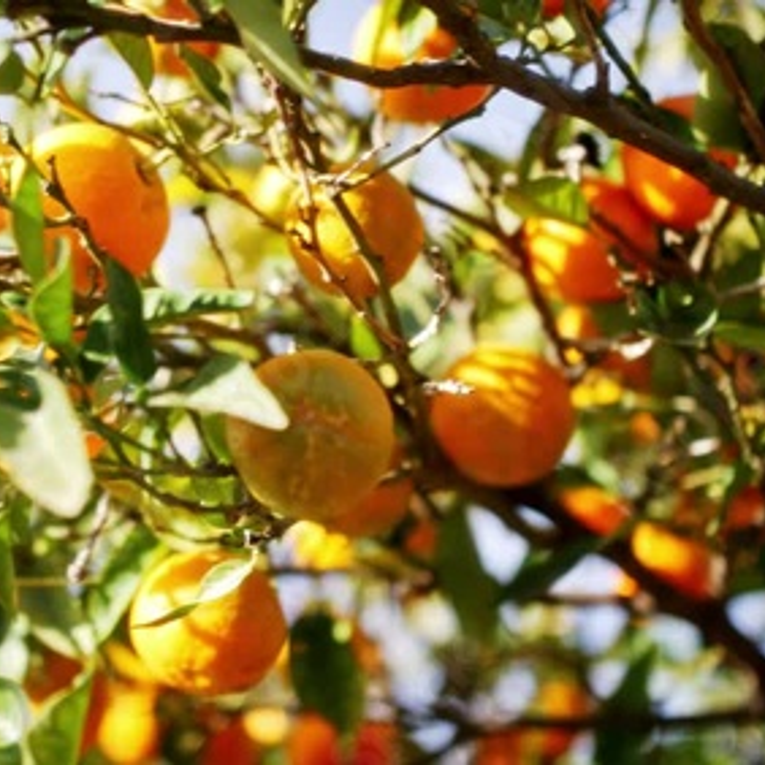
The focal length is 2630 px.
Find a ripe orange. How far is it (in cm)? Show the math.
Pixel: (316, 438)
Edge pixels: (280, 514), (351, 359)
Size in pixels = √((351 − 280)² + (514 − 359)²) = 170 px
Real size ≈ 7.0 cm
Depth = focal length × real size ÷ size in pixels = 2630 × 7.0 ÷ 170 = 108.3 cm
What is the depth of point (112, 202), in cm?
117.9
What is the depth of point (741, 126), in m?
1.28
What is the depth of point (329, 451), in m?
1.08
